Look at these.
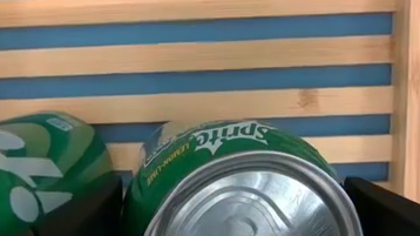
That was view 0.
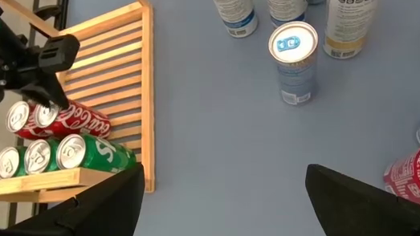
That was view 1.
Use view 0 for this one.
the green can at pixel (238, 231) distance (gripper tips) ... 2.9cm.
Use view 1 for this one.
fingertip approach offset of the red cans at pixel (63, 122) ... 28.3cm.
